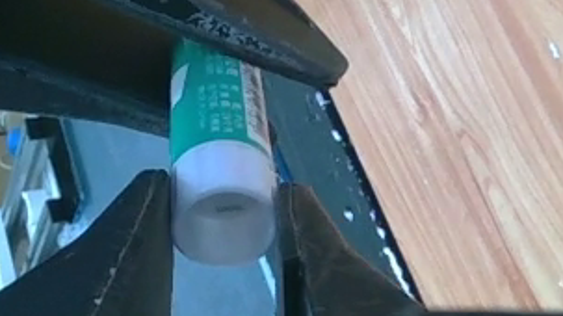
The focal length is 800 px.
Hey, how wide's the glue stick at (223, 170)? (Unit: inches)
0.7 inches, roughly.

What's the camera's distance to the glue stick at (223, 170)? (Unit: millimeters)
136 millimeters or so.

